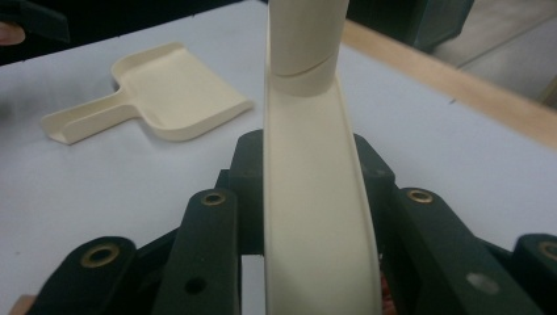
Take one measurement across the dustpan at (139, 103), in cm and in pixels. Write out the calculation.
Real size ≈ 18.7 cm
Opposite edges: (46, 133), (221, 78)
Size in pixels = √((221 − 46)² + (133 − 78)²) = 183 px
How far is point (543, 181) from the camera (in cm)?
23.7
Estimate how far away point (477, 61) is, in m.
1.680
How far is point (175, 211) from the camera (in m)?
0.224
